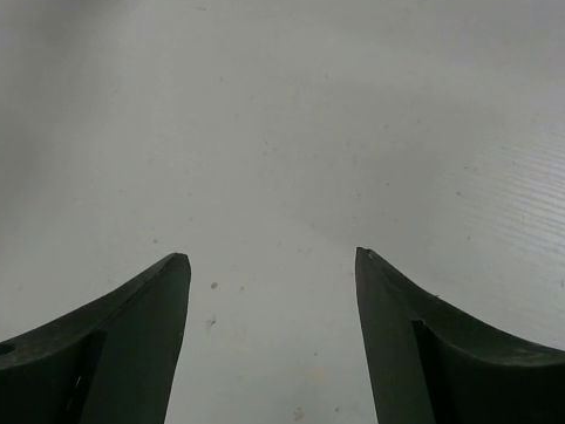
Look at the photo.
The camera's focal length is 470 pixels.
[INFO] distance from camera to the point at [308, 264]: 31.7 cm
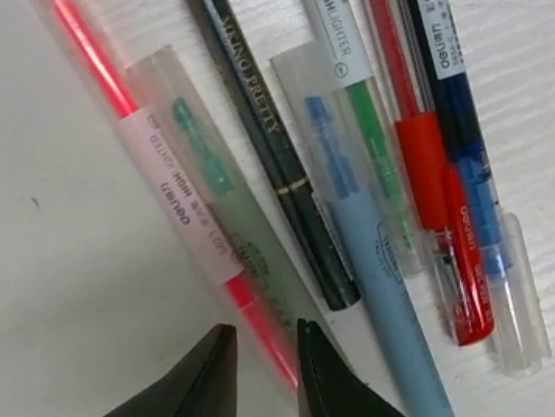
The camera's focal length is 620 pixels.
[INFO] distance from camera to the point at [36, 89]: 16.0 cm
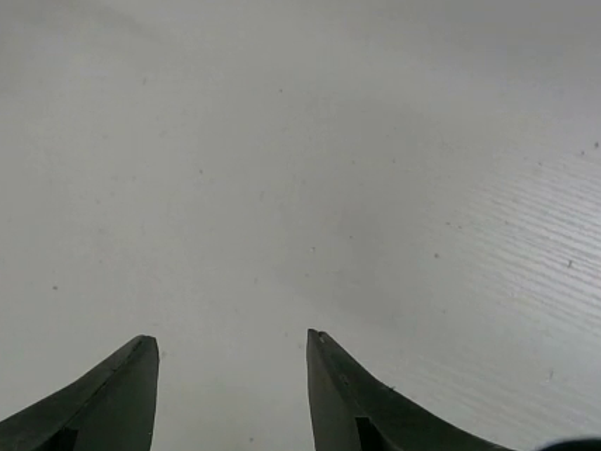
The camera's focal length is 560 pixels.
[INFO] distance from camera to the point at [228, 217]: 32.4 cm
